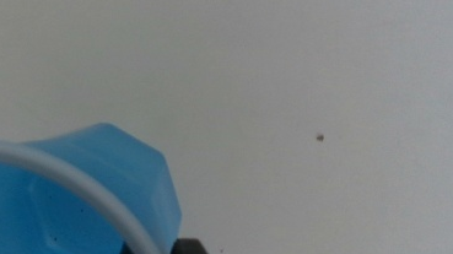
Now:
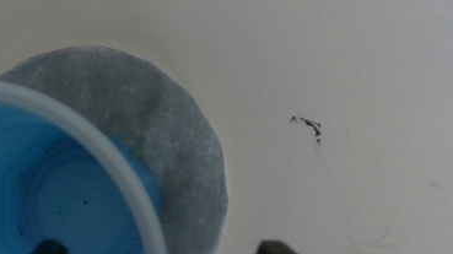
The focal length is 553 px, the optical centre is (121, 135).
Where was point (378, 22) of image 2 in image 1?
out of view
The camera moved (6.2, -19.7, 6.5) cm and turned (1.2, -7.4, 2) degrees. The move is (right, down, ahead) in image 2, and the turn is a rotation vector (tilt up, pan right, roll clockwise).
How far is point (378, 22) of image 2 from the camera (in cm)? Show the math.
Same point in image 1: out of view, so can't triangulate
Depth by eye ≈ 15.6 cm
